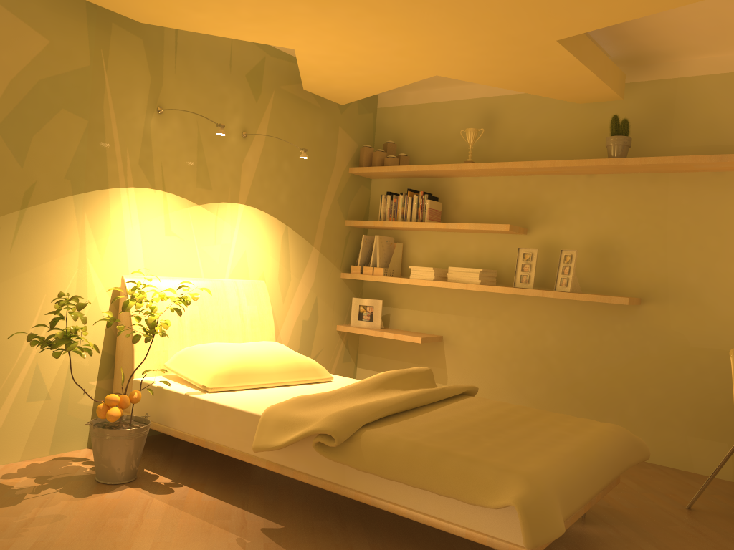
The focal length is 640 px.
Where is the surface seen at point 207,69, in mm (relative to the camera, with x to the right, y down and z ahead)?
(-924, -1194, 3682)

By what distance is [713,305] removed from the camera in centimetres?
363

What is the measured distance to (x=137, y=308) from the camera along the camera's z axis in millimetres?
2898

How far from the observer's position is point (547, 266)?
420 cm

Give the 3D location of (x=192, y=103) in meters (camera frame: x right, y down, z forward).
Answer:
(-0.99, -0.98, 3.61)

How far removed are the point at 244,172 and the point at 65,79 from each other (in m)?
1.20

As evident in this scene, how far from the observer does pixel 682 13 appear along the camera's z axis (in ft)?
10.3

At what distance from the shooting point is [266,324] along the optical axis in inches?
157

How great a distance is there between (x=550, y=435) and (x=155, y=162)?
243cm

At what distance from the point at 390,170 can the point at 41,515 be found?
122 inches

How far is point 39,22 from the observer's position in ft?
9.51

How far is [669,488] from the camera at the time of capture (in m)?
3.34

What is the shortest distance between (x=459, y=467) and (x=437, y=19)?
1912mm

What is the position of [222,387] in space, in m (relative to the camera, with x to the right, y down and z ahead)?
(-0.69, 0.53, 3.02)

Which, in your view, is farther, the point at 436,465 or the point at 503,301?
the point at 503,301

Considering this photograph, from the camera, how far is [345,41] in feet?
10.5

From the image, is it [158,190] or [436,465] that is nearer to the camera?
[436,465]

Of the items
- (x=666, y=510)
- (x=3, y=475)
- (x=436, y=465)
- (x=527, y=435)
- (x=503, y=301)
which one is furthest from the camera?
(x=503, y=301)

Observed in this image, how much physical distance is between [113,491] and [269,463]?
2.28 feet

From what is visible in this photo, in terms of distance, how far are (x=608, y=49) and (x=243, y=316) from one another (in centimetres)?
266

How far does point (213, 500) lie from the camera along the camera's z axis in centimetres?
269

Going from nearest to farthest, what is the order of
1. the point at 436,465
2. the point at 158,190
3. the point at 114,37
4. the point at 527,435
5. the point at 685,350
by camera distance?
the point at 436,465 < the point at 527,435 < the point at 114,37 < the point at 158,190 < the point at 685,350

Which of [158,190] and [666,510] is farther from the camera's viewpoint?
[158,190]
